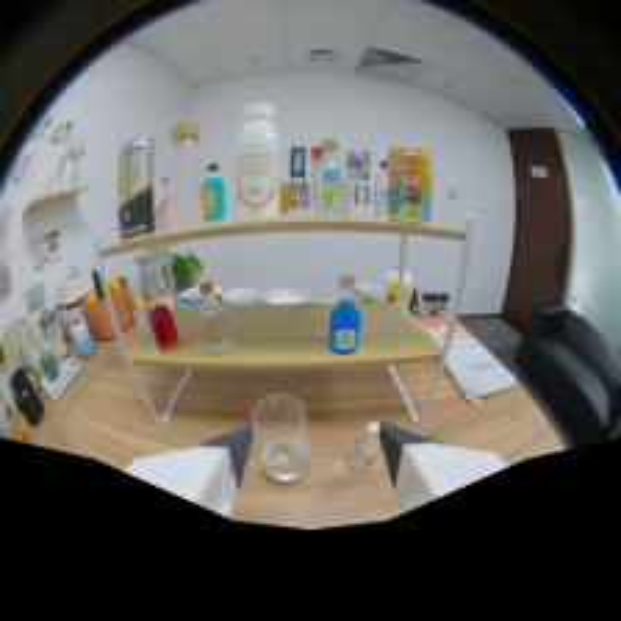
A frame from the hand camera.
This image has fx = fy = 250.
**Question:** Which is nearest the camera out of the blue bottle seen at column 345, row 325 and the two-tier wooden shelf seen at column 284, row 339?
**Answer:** The blue bottle

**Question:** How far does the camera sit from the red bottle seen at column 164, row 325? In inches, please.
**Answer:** 11.7 inches

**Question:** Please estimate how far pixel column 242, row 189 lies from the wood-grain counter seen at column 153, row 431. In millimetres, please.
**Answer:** 431 millimetres

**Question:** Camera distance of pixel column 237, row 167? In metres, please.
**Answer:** 0.220 metres

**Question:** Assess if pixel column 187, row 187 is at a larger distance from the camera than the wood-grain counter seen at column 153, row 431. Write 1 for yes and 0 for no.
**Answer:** 0

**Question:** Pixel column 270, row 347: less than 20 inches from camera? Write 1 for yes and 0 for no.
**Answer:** 1

